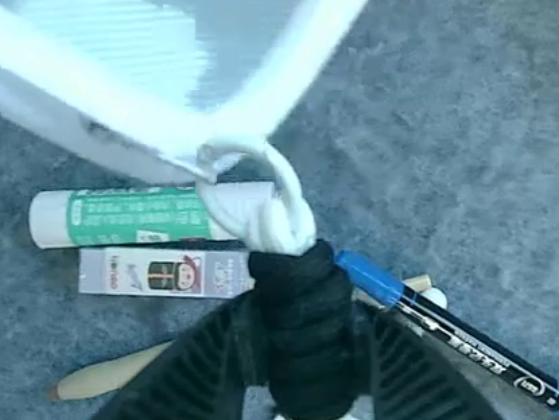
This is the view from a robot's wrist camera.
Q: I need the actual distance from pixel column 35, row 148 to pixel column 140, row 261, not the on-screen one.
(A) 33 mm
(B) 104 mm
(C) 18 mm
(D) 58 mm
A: (D)
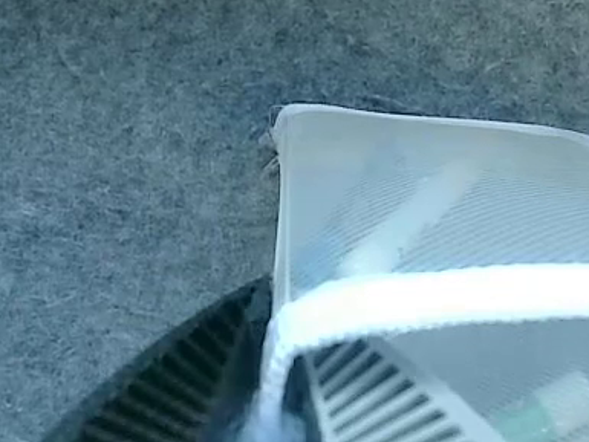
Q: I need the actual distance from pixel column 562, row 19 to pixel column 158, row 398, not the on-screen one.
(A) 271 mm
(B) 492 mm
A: (A)
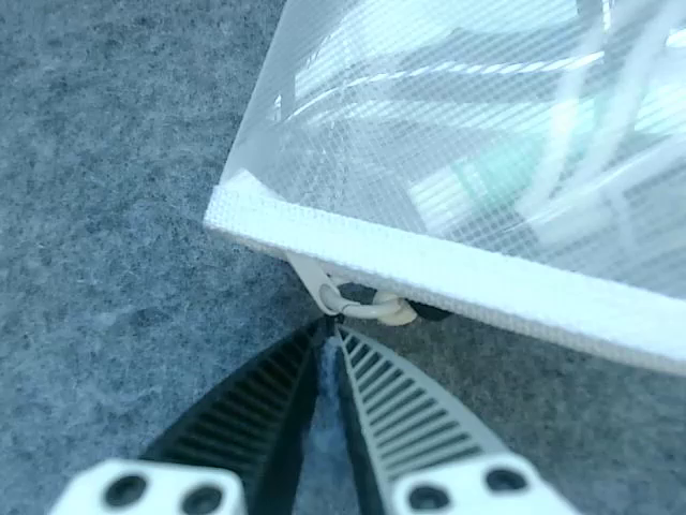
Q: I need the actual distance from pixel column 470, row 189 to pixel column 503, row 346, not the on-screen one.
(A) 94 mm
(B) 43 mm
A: (B)
